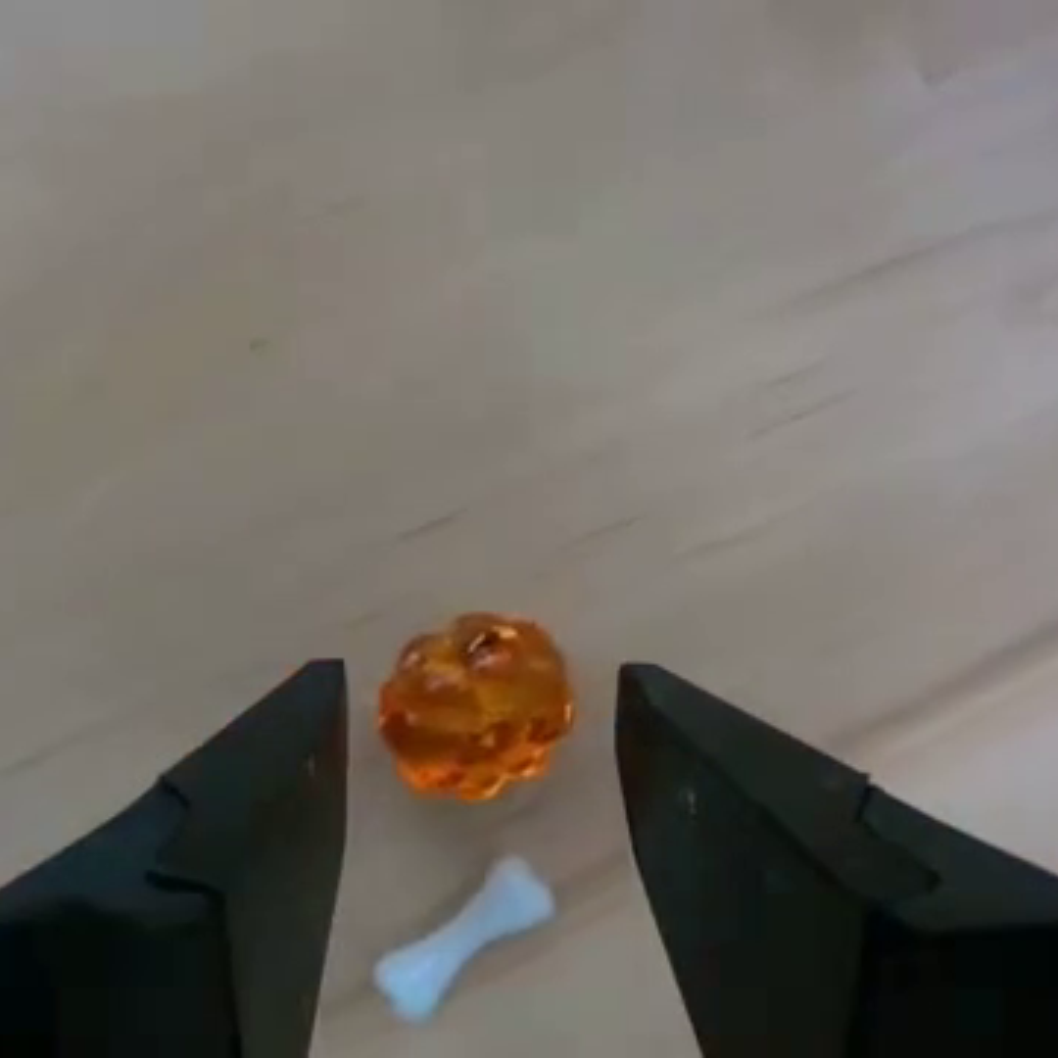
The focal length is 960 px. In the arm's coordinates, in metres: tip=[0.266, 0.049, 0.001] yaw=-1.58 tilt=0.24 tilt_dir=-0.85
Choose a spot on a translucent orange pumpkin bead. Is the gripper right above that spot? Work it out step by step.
Translucent orange pumpkin bead: pixel (474, 706)
Going straight down, the gripper lands at: (487, 704)
Error right in the image ≈ -0.002 m
Error up in the image ≈ 0.001 m
Image right, in the arm's axes = (cos(yaw), sin(yaw)) = (cos(-1.58), sin(-1.58)) = (-0.009, -1.000)
Image up, in the arm's axes = (-sin(yaw), cos(yaw)) = (1.000, -0.009)
Move = error right * image right + error up * image up = -0.002 * (-0.009, -1.000) + 0.001 * (1.000, -0.009) = (0.001, 0.002) m
Goal = tip + move = (0.266, 0.049) + (0.001, 0.002) = (0.267, 0.051) m
Distance to move = sqrt(0.001^2 + 0.002^2) = 0.002 m
Lined up (within 0.02 m)? 0.002 < 0.02, so yes
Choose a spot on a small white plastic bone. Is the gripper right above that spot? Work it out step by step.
Small white plastic bone: pixel (459, 938)
Going straight down, the gripper lands at: (487, 704)
Error right in the image ≈ 0.000 m
Error up in the image ≈ -0.037 m
Image right, in the arm's axes = (cos(yaw), sin(yaw)) = (cos(-1.58), sin(-1.58)) = (-0.009, -1.000)
Image up, in the arm's axes = (-sin(yaw), cos(yaw)) = (1.000, -0.009)
Move = error right * image right + error up * image up = 0.000 * (-0.009, -1.000) + (-0.037) * (1.000, -0.009) = (-0.037, 0.000) m
Goal = tip + move = (0.266, 0.049) + (-0.037, 0.000) = (0.229, 0.049) m
Distance to move = sqrt((-0.037)^2 + 0.000^2) = 0.037 m
Lined up (within 0.02 m)? 0.037 >= 0.02, so no
